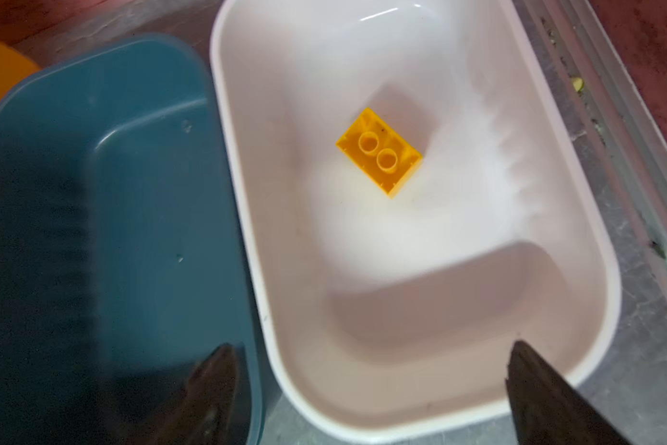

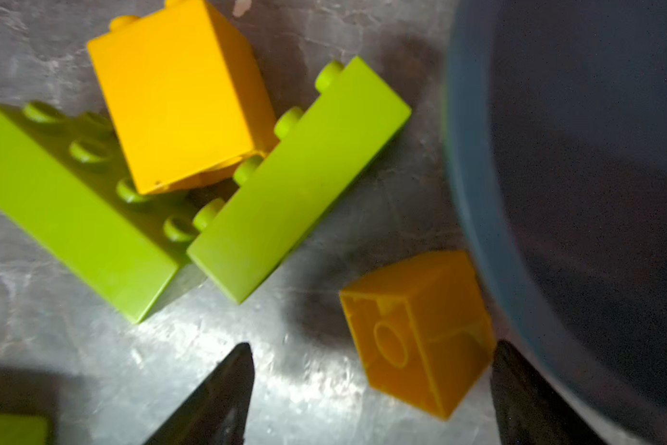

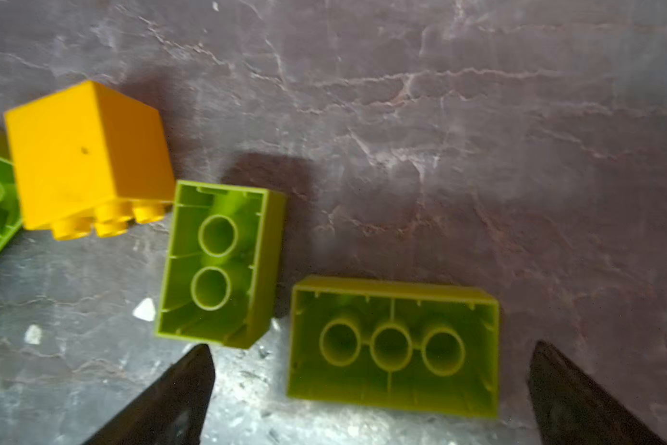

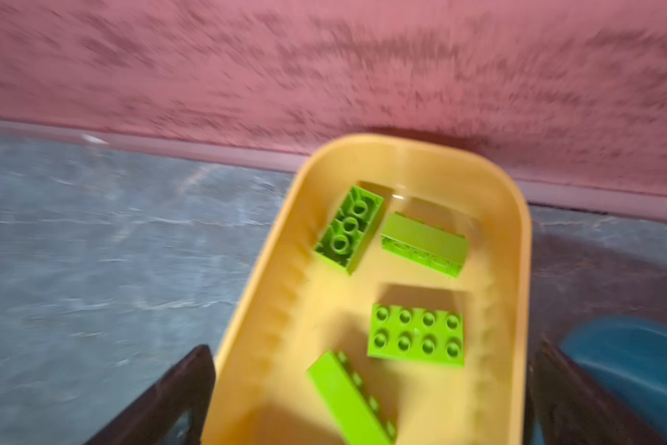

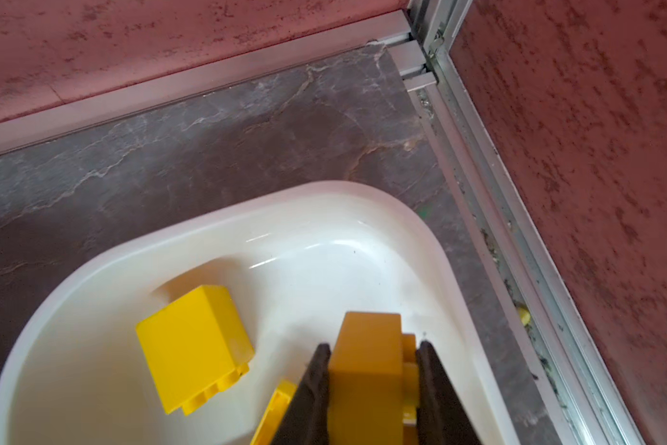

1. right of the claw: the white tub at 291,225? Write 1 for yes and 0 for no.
0
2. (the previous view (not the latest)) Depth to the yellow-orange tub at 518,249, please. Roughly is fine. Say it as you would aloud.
Eight inches
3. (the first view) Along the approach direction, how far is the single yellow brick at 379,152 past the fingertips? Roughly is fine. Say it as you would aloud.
Five inches
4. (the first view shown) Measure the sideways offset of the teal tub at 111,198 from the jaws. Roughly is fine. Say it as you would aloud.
Left eight inches
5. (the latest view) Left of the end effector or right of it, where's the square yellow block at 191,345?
Left
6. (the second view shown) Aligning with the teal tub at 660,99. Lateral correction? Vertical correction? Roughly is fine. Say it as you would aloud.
Right four inches and up two inches
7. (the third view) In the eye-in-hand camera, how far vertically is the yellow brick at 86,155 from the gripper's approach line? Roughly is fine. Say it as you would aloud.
Up two inches
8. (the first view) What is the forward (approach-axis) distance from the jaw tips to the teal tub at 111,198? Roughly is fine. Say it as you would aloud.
Six inches
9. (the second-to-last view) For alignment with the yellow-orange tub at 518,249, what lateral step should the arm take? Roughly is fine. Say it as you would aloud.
Right four inches
